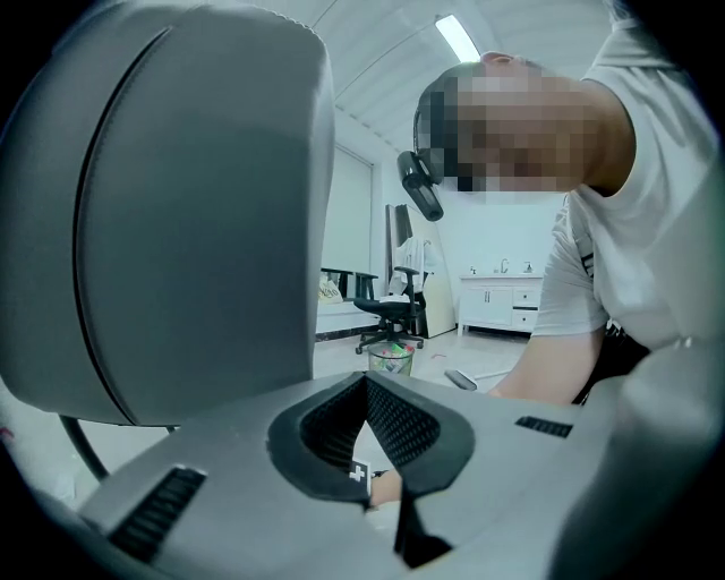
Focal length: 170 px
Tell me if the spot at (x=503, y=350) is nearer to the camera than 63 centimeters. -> No
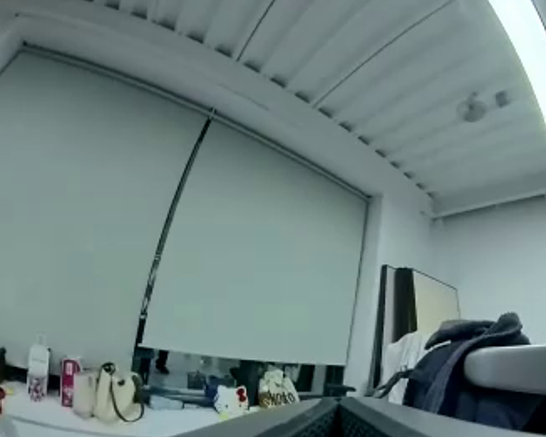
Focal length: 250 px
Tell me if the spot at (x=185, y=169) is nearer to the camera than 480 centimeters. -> Yes
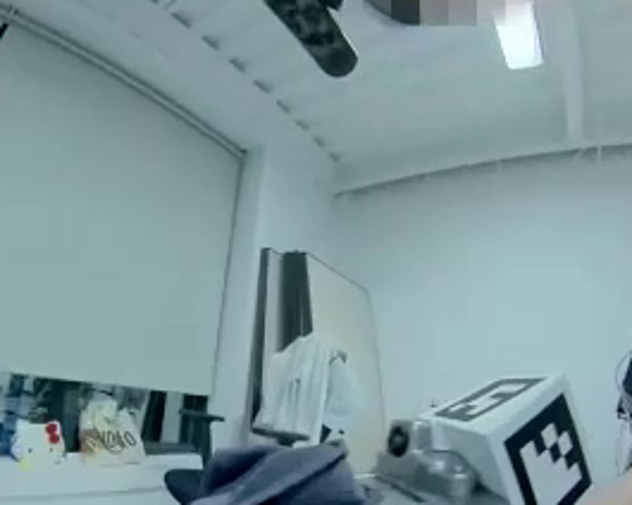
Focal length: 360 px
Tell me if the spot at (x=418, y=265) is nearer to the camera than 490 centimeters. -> Yes
